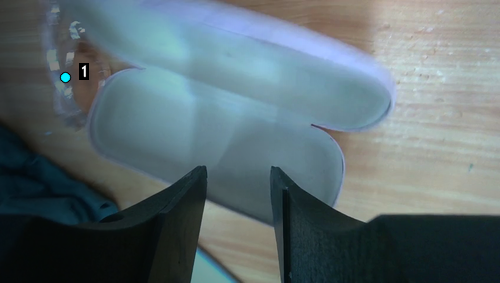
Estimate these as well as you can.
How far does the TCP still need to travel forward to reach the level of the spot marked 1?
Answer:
3.4 inches
